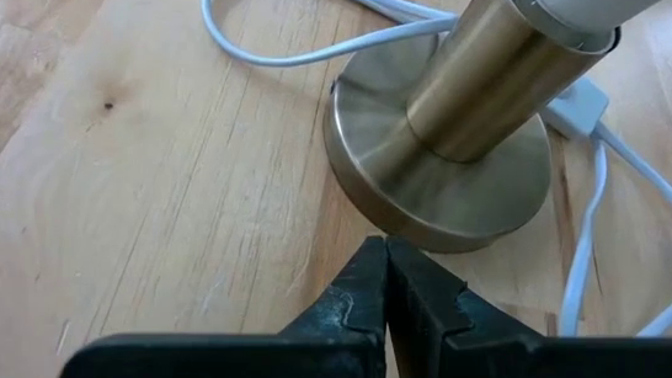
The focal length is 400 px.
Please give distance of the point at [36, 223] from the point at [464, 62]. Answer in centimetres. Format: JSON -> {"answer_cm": 13.8}
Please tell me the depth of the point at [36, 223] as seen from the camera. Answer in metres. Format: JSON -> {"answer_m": 0.122}
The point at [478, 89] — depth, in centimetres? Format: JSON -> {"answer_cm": 12.0}
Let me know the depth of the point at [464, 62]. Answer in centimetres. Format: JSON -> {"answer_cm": 11.9}
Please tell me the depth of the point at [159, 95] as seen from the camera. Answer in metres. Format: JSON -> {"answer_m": 0.151}
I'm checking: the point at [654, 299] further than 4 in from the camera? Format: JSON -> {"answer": true}
